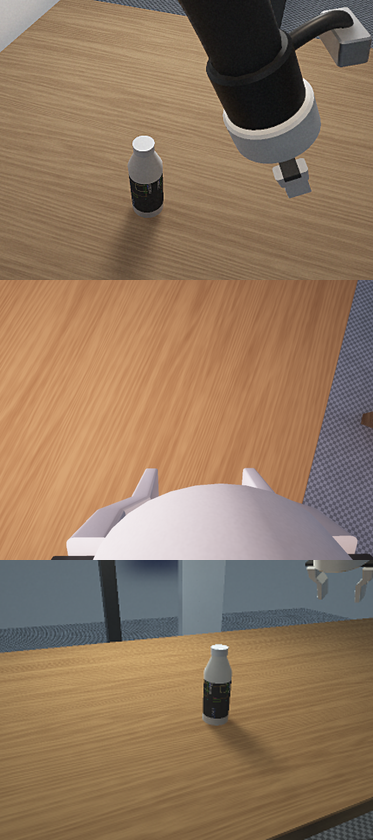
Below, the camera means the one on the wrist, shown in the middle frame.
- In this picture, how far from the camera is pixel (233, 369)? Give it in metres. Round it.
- 0.39 m
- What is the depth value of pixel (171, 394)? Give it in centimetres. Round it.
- 37 cm
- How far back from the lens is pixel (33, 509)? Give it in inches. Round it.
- 13 in
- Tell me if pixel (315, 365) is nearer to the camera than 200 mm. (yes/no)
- no
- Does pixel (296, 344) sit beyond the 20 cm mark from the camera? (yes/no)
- yes
